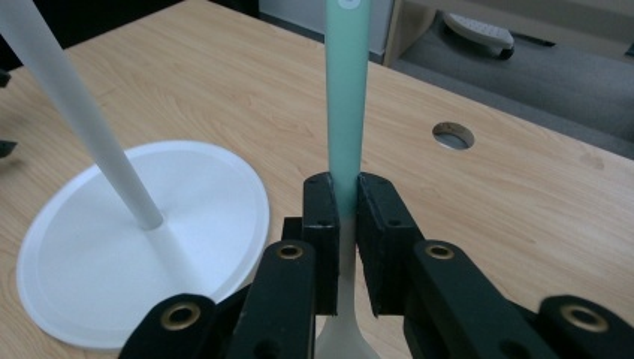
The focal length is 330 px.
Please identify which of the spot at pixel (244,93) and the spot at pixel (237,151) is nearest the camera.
spot at pixel (237,151)

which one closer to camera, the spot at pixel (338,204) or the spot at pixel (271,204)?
spot at pixel (338,204)

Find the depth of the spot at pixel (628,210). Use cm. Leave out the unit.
32.5

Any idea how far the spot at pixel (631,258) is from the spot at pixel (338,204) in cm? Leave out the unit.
33.7

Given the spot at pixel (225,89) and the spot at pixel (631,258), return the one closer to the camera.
spot at pixel (631,258)

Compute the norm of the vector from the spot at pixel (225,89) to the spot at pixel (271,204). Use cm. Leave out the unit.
20.2

